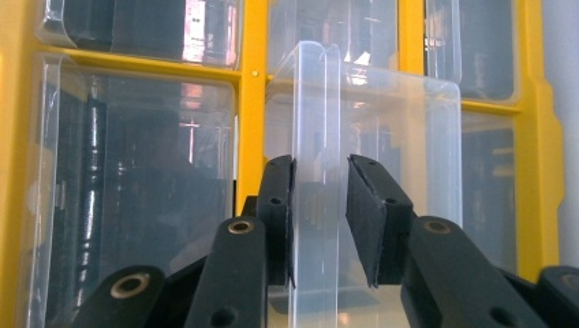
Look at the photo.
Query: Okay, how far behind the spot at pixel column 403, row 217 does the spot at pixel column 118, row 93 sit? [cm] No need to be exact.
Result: 6cm.
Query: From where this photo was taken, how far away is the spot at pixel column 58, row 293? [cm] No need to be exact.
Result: 12cm.
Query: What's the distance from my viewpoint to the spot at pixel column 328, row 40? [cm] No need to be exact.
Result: 17cm.
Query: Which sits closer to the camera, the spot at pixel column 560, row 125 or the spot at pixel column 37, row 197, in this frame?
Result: The spot at pixel column 37, row 197.
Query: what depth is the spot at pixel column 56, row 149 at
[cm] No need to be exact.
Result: 12cm.
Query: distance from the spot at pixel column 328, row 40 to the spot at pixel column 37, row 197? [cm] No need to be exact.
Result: 15cm.
